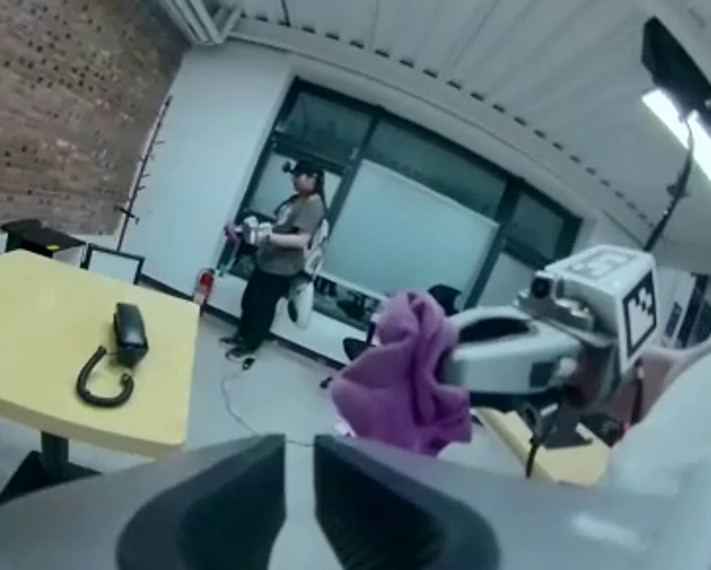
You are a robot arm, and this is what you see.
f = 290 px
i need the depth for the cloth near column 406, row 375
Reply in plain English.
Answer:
Looking through the camera, the cloth near column 406, row 375 is about 0.17 metres away.
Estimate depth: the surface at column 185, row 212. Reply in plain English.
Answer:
The surface at column 185, row 212 sits 2.44 metres from the camera.
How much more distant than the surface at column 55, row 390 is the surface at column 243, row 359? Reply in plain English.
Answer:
The front-to-back separation from the surface at column 55, row 390 back to the surface at column 243, row 359 is 1.85 metres.
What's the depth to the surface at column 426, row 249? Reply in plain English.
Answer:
Measured from the camera, the surface at column 426, row 249 is 2.94 metres away.
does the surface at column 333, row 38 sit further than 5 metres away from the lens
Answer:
No
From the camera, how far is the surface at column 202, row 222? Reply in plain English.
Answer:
From the lens, the surface at column 202, row 222 is about 2.48 metres away.
